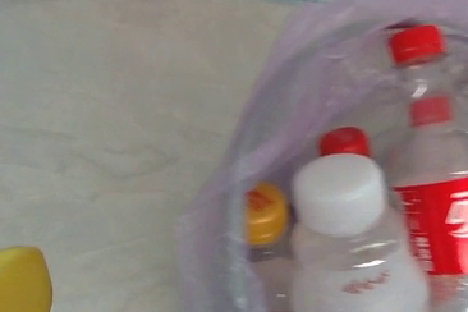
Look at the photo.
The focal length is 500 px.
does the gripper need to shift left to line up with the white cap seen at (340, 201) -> no
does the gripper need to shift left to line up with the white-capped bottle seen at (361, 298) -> no
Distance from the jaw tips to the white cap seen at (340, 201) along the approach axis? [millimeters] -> 102 mm
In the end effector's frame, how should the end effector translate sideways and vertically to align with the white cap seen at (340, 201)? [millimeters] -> right 22 mm and down 67 mm
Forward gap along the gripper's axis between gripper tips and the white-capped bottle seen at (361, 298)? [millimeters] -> 87 mm
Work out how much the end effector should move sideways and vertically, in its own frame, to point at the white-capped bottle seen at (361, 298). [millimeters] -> right 32 mm and down 108 mm
